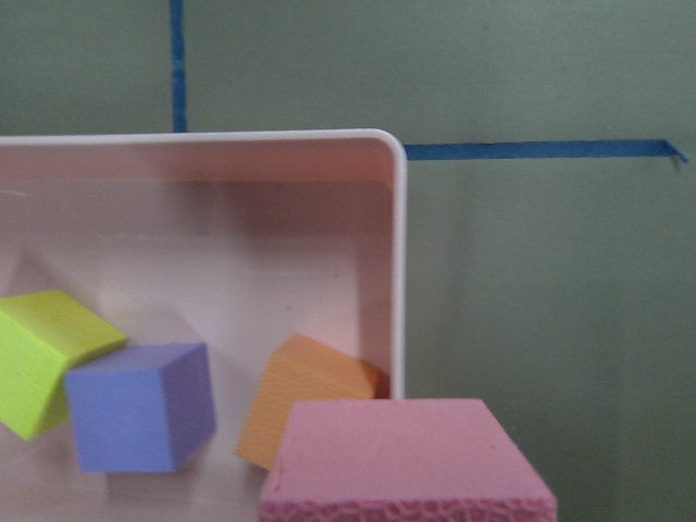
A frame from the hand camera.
Operator: Say which is nearer to the lens: point x=212, y=20 or point x=282, y=363.
Robot: point x=282, y=363
Operator: Quick one: depth of point x=334, y=228 (cm)? Roughly is fine. Number only.
Robot: 33
Operator: For this photo, is point x=265, y=98 or point x=435, y=448 closer to the camera?
Robot: point x=435, y=448
Operator: Compute the depth of point x=253, y=193 in camera coordinates. (in cm) Roughly is fine. Number only.
Robot: 34
